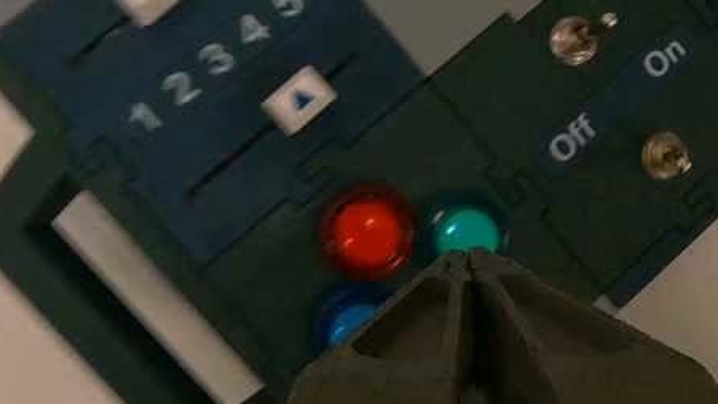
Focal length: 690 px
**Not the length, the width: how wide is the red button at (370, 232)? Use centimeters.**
2.9 cm

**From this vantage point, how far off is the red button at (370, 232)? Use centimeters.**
22.6 cm

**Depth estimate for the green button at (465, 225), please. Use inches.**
9.1 in

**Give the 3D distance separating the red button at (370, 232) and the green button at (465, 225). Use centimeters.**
3.2 cm

